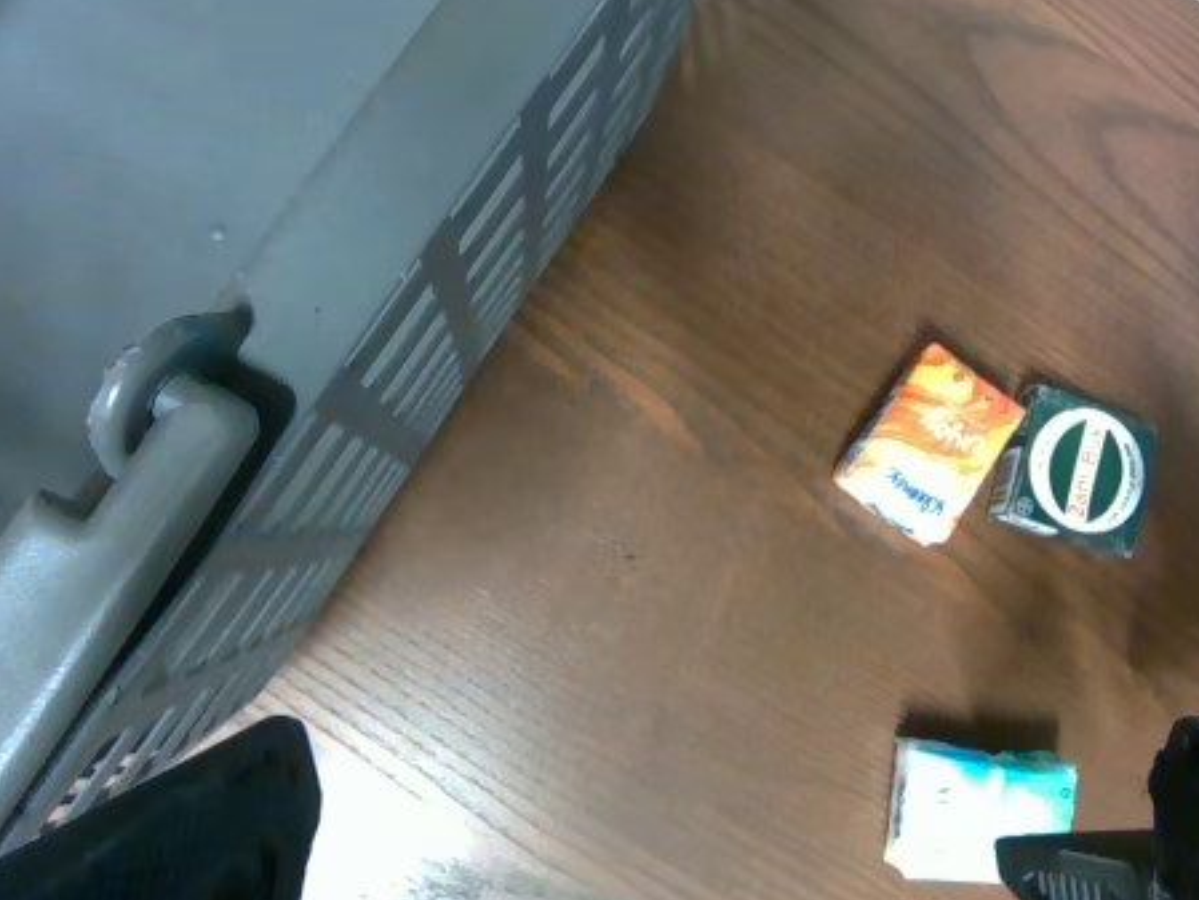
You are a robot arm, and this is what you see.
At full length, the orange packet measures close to 7 centimetres.
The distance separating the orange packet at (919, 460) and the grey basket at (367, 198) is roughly 25 centimetres.
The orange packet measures 5 centimetres across.
